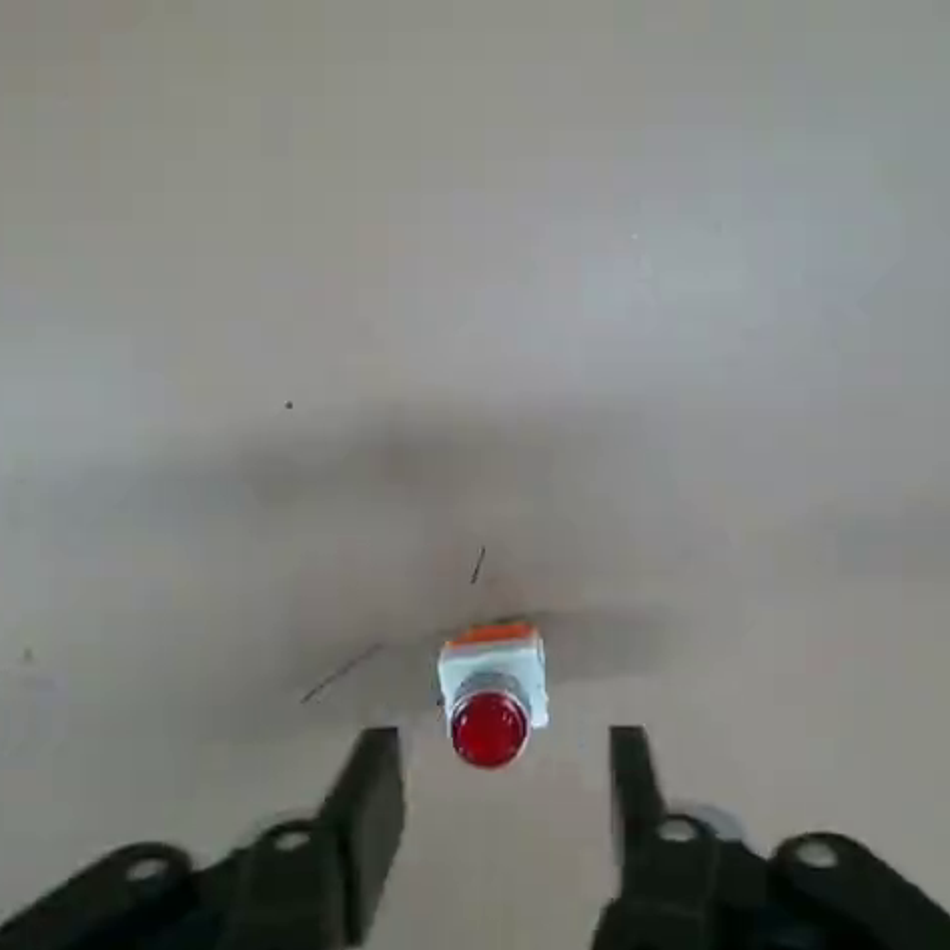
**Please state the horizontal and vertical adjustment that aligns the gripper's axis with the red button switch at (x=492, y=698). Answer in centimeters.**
left by 1.2 cm, down by 2.8 cm

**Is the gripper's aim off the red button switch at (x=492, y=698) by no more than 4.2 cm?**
yes

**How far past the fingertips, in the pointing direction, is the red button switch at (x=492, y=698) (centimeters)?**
9.8 cm

